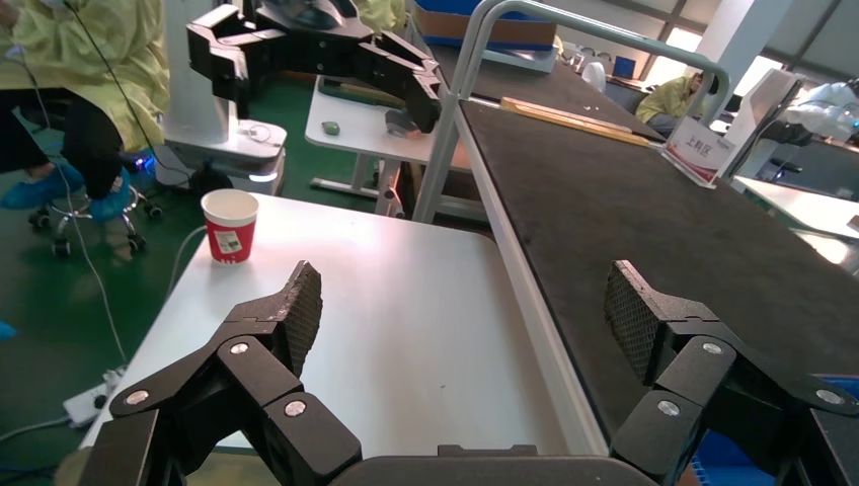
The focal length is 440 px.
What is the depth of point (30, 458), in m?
1.142
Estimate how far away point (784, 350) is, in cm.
51.5
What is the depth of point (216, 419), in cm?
9.7
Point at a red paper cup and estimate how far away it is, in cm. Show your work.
Position in the image: (230, 224)
Edges: (229, 188), (229, 263)
Size in pixels = 263 - 188 = 75 px
Physical size ≈ 12.3 cm
Distance = focal length * physical size / size in pixels = 440 * 12.3 / 75 = 72.2 cm
